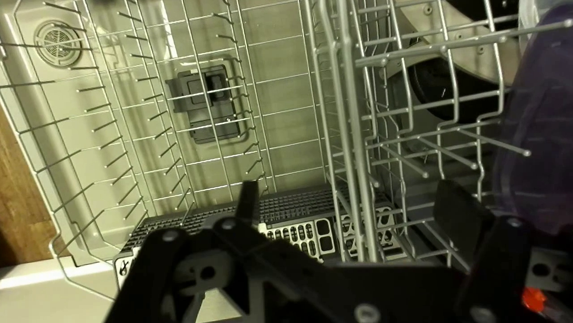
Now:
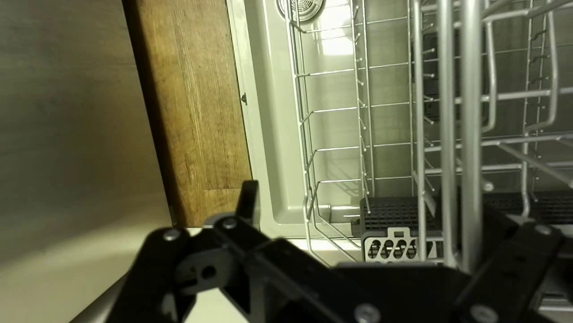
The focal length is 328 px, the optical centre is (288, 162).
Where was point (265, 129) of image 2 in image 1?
[51, 166]
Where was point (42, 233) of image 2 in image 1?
out of view
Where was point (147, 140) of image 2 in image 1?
out of view
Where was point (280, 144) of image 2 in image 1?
[71, 178]
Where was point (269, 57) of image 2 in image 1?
[39, 100]
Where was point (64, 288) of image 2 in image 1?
out of view
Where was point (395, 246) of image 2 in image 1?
hidden
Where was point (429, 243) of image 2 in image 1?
hidden
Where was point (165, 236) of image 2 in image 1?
on the gripper
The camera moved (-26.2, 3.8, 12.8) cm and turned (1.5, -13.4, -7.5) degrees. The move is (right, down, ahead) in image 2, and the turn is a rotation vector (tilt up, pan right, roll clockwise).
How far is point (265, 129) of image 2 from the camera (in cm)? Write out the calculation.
Match in image 1: (51, 166)
Lens distortion: small
Corrected for the turn = (51, 166) rotated by (-1.5, 13.4, 7.5) degrees = (153, 151)
Shift in x = 153 − 265 = -112 px
Pixels from centre = 153 − 288 = -135 px
Depth = (focal length × move right − pixels from centre × move ahead) ÷ shift = (328 × (-26.2) − (-135) × 12.8) ÷ (-112) = (-8593.6 − (-1728)) ÷ (-112) = -6865.6 ÷ (-112) = 61.3 cm
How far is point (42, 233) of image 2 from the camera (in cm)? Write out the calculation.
Match in image 1: out of view, so can't triangulate
Depth by eye ≈ 51.6 cm
